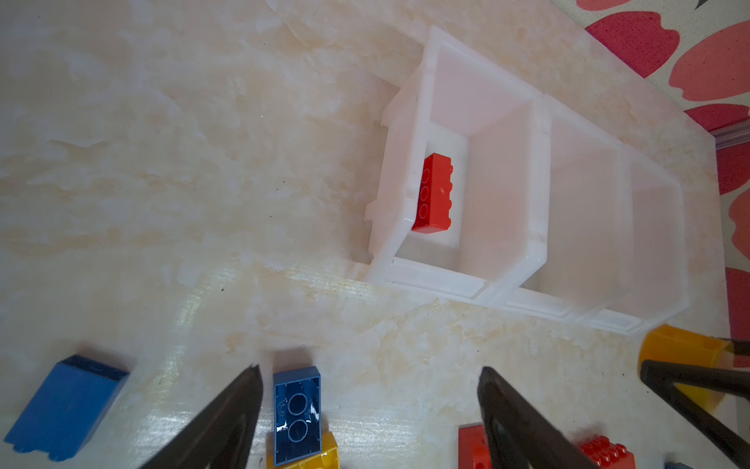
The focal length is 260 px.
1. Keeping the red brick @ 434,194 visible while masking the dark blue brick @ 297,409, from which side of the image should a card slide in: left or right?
left
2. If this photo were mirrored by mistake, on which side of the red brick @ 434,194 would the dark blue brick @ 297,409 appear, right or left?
right
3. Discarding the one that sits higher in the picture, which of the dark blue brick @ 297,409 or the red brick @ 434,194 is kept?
the dark blue brick
